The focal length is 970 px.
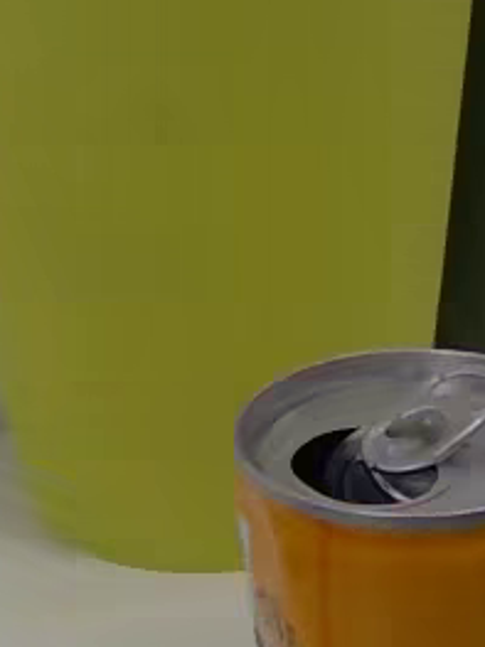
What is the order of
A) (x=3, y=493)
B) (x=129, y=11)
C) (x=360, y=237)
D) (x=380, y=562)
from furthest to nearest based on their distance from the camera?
(x=3, y=493), (x=360, y=237), (x=129, y=11), (x=380, y=562)

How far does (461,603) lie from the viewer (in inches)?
4.63

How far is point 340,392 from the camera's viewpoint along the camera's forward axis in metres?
0.15

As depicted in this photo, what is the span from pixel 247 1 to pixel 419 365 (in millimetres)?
132

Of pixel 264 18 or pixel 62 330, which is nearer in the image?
pixel 264 18

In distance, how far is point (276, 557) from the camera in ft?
0.42

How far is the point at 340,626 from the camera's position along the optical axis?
12.3 centimetres

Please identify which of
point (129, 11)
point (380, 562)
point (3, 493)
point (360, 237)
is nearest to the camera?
point (380, 562)

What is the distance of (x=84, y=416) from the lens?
31.9cm

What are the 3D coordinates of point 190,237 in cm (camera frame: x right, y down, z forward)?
(-1.4, -2.3, 28.1)

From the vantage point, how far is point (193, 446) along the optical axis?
12.26 inches

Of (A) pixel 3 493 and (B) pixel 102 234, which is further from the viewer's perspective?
(A) pixel 3 493

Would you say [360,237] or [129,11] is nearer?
[129,11]

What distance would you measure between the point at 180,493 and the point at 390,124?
13.4cm

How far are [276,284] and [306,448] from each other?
0.15 metres

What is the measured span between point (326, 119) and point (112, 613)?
0.557 ft

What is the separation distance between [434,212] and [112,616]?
0.17 meters

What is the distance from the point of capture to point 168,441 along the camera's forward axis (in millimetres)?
312

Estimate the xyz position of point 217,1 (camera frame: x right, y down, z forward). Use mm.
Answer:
(-5, -78, 251)

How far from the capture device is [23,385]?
12.97 inches

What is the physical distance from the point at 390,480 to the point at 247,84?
0.16m

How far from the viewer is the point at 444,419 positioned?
140 mm

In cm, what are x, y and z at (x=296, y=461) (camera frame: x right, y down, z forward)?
(0.8, 2.0, 13.6)
